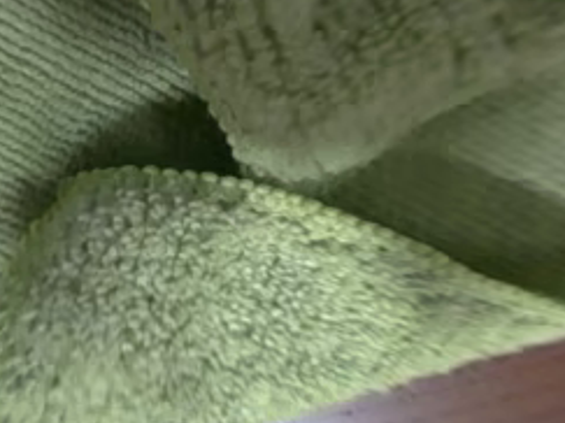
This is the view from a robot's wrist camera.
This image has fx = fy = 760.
**Question:** Checking: how far is point column 54, row 168 from my camera right now? Give it in centimetres.
**Answer:** 10.5

**Question:** Not the pixel distance, the real one: how far is point column 136, row 94 from point column 198, row 366? Give it in centimetres.
**Answer:** 3.9

**Question:** Could you estimate how far point column 140, row 407 is from the camera? Give it in centimetres.
**Answer:** 10.4

**Question:** I need to know if point column 198, row 366 is closer than 4.9 cm to the camera.
**Answer:** no

**Question:** In this picture, how far from the camera is point column 136, row 94? Give it in centimetres.
**Answer:** 10.3

